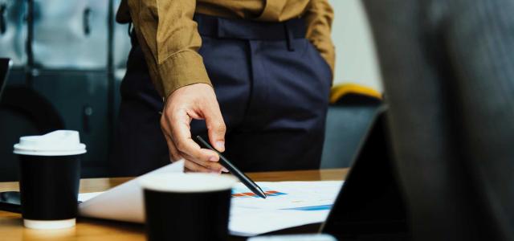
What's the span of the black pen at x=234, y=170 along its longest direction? About 0.13 m
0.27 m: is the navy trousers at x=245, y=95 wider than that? Yes
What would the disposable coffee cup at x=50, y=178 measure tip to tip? About 0.11 m
